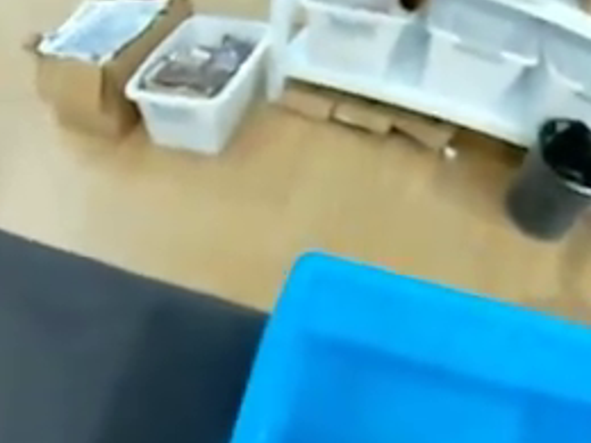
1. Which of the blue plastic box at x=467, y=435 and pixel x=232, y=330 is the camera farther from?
pixel x=232, y=330
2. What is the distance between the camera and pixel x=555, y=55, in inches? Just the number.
45.5
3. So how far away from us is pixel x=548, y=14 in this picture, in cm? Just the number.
93.4
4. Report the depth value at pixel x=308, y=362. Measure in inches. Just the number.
10.0
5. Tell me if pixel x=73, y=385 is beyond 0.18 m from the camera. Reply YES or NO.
YES
